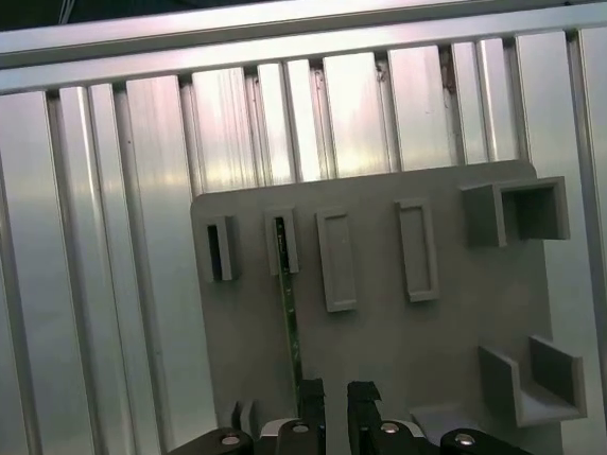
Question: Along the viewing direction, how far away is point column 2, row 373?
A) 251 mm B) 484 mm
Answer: A

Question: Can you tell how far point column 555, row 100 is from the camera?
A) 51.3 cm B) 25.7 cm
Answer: B

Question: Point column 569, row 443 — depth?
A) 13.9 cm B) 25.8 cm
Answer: B

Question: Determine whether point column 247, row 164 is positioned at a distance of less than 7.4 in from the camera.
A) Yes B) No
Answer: B

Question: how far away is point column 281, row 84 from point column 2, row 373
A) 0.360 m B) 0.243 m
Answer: B

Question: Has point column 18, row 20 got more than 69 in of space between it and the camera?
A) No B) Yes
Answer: A

